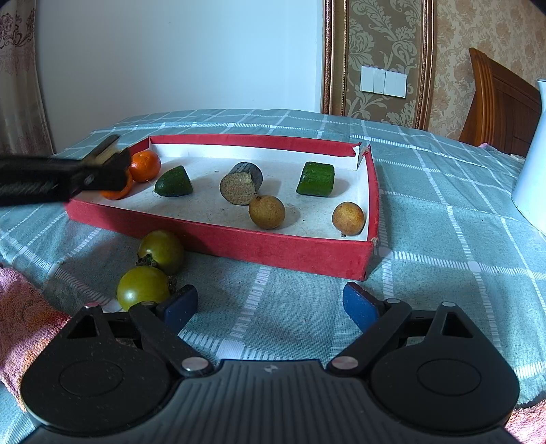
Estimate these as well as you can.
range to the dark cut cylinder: 224 millimetres
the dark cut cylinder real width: 31 millimetres
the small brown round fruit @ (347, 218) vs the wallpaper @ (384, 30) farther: the wallpaper
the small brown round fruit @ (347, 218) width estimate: 25 millimetres
